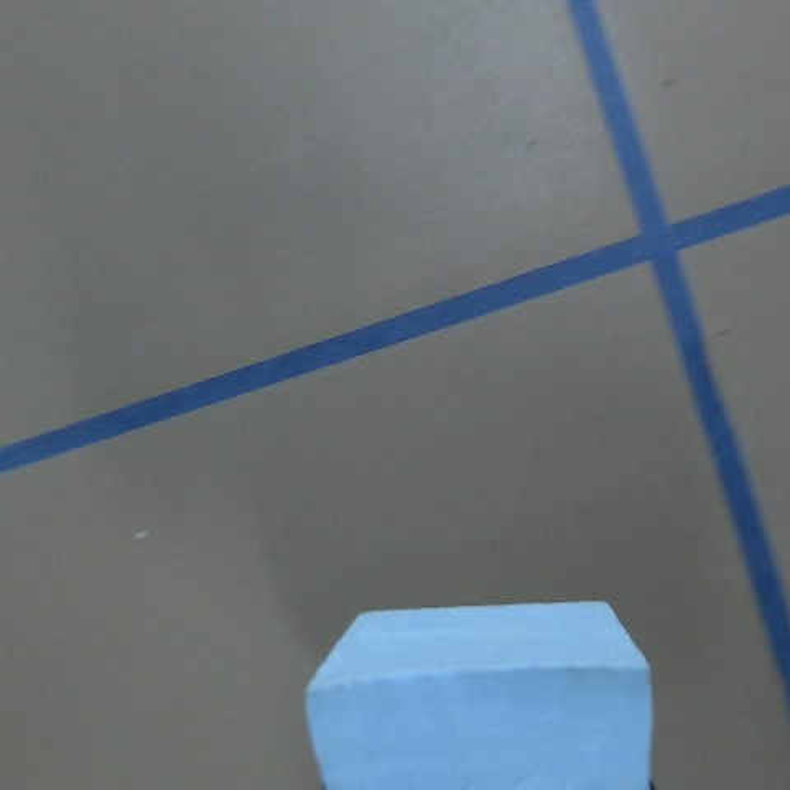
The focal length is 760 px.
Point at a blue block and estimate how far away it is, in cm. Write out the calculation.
Location: (522, 695)
Endpoints: (308, 696), (650, 696)
Size in pixels = 650 - 308 = 342 px
True size ≈ 5.7 cm
Distance = focal length · true size / size in pixels = 760 · 5.7 / 342 = 12.7 cm
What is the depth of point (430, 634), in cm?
14.6
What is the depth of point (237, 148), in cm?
30.5
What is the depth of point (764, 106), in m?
0.284
